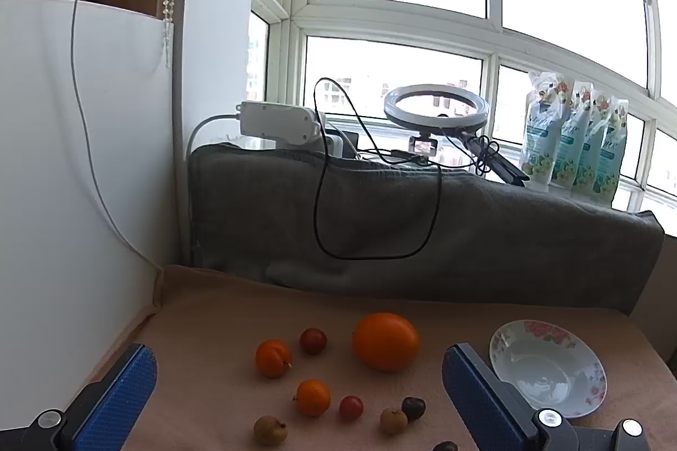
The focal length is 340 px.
Would a 95 mm slot accommodate the power strip widthwise? Yep
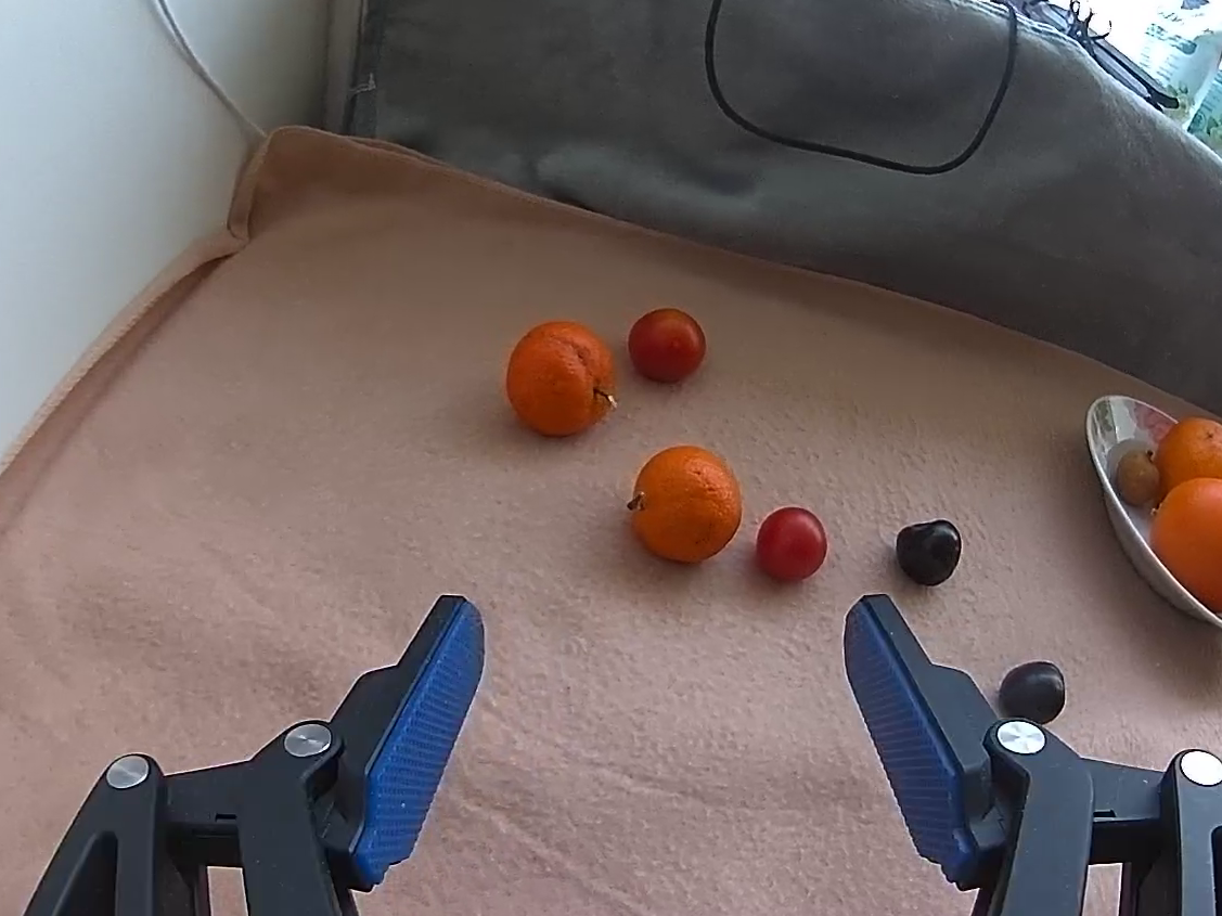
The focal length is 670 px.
Would a 70 mm slot accommodate the red cherry tomato widthwise? Yep
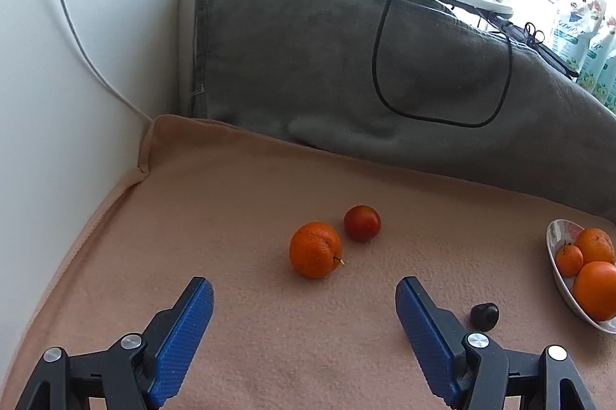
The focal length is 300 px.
Would a 20 mm slot accommodate the red plum widthwise? Nope
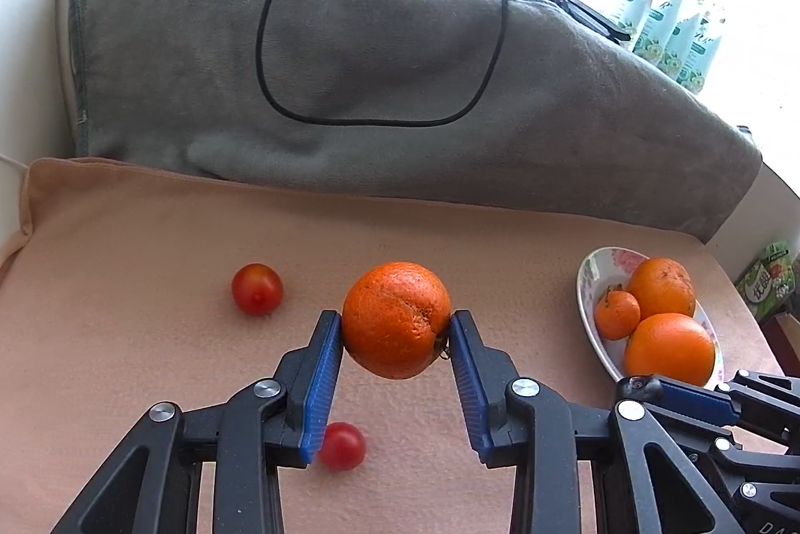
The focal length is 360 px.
Would a 70 mm slot accommodate the orange widthwise? Yep
